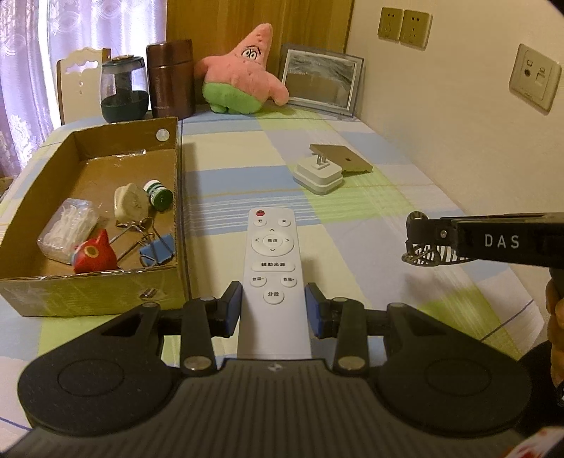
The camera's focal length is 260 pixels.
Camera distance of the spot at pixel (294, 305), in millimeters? Looks like 143 millimeters.
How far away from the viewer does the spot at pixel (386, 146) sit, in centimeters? 54.8 centimeters, roughly.
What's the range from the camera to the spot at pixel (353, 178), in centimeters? Close to 42.6 centimeters.
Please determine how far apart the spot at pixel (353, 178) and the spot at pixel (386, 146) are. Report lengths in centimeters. approx 20.2 centimeters
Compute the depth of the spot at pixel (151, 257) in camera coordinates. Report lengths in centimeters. Roughly 25.5 centimeters from the viewpoint.
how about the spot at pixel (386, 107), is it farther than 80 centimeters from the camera no
